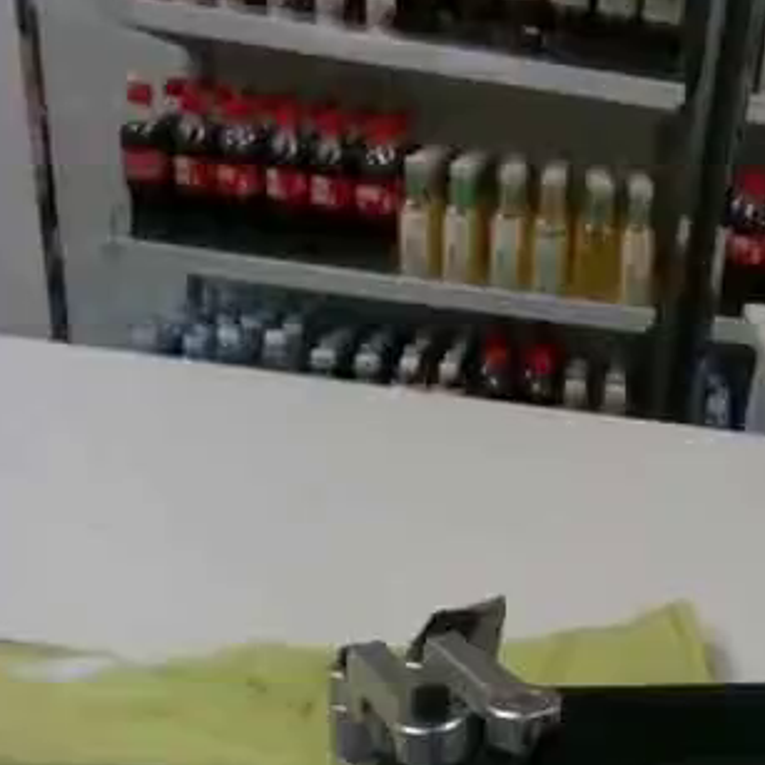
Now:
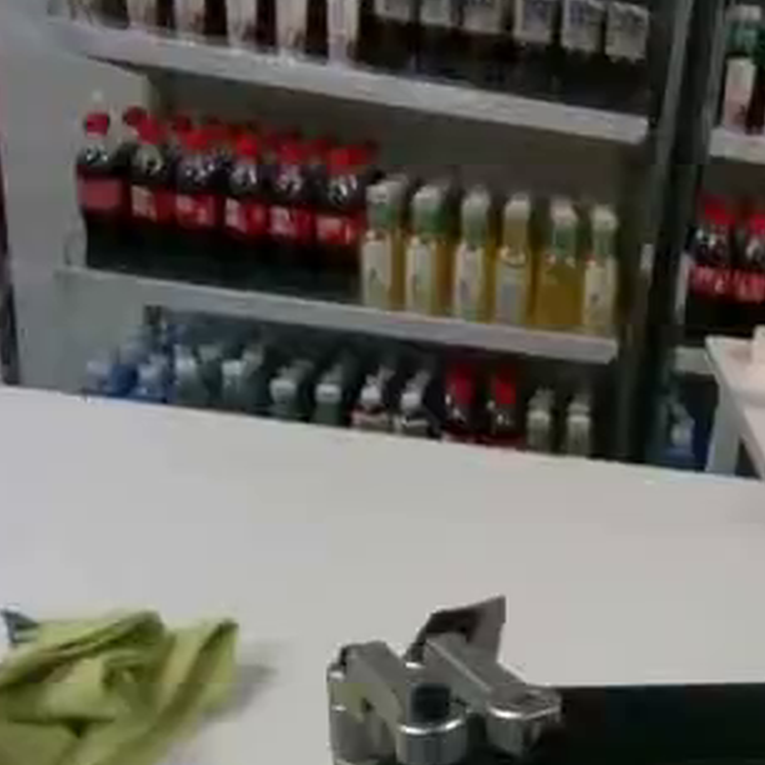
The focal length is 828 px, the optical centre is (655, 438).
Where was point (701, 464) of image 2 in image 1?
[740, 426]
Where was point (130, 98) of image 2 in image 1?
[172, 68]
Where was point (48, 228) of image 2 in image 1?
[96, 201]
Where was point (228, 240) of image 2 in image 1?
[269, 210]
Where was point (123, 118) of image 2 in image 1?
[165, 88]
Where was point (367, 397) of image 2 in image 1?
[405, 366]
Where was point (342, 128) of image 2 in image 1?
[379, 97]
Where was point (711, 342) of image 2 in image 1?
[749, 310]
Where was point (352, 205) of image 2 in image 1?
[390, 175]
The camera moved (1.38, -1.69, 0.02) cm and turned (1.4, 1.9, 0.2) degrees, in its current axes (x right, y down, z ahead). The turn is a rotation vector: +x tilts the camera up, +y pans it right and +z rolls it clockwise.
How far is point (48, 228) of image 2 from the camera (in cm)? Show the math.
In image 1: (96, 201)
Lens distortion: too large to triangulate
Estimated depth ~ 126.6 cm
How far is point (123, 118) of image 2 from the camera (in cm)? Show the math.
In image 1: (165, 88)
Lens distortion: too large to triangulate
Estimated depth ~ 136.2 cm
